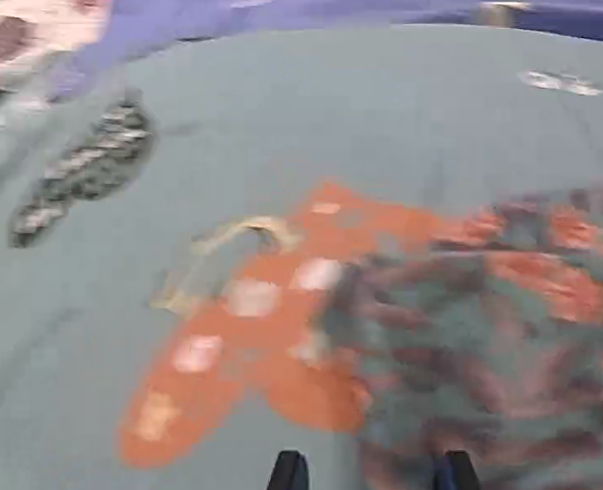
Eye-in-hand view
3D dist the spot at <306, 381> to the spot at <382, 365>	3.6 centimetres
3D dist the spot at <570, 275> to the spot at <322, 347>	8.1 centimetres
3D dist the spot at <384, 371> to the spot at <487, 16>	49.4 centimetres
the spot at <382, 365> distance from lens	13.0 centimetres
